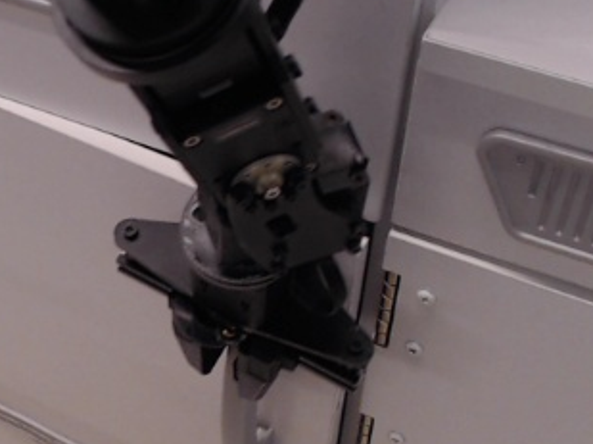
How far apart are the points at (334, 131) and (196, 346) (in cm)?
12.4
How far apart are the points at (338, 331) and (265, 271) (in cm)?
5.3
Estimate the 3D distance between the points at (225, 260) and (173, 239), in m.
0.07
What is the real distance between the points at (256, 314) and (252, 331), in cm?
3.1
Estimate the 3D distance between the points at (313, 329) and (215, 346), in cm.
7.0
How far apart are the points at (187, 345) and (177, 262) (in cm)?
4.3
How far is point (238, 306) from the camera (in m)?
0.40
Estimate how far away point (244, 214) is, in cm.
31.9
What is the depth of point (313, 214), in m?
0.33
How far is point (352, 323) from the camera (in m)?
0.41
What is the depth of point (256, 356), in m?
0.42
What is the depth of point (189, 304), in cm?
43.0
